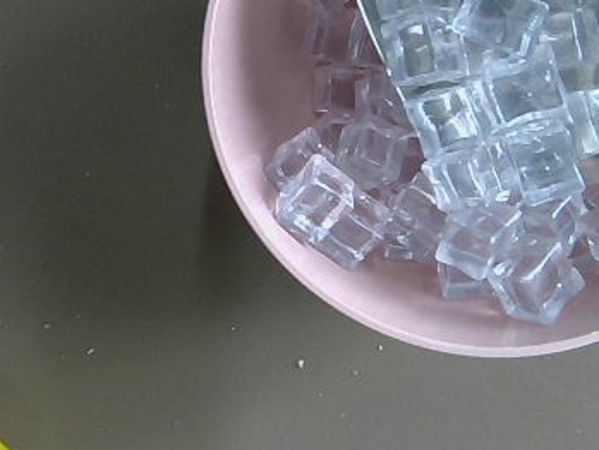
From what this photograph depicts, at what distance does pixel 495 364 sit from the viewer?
0.379 metres

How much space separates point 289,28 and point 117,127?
0.315 feet

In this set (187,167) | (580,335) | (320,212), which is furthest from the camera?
(187,167)

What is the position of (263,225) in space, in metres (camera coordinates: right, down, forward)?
(-0.013, 0.000, 0.279)

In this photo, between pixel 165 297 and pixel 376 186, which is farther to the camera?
pixel 165 297

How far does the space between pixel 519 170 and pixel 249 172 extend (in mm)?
96

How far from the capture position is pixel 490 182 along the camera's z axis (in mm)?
287

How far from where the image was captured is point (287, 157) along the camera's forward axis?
1.051ft

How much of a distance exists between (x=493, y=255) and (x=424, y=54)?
0.077 m

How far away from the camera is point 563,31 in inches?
10.91

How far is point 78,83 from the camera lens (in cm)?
36.7

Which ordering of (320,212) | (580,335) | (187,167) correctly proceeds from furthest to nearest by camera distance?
(187,167), (320,212), (580,335)

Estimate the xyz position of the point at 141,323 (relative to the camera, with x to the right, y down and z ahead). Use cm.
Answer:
(-7.5, 4.7, 37.5)

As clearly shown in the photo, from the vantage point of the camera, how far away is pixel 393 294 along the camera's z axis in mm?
312

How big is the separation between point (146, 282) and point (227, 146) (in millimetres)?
121

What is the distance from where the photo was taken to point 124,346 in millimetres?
376

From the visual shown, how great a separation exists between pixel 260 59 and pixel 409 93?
0.068 m

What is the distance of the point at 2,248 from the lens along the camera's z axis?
1.220 feet

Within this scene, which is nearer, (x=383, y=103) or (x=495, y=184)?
(x=495, y=184)

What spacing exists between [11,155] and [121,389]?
122 millimetres

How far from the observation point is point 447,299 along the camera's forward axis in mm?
319

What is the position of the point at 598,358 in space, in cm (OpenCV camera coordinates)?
(13.6, 6.0, 37.9)

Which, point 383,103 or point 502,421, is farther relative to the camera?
point 502,421
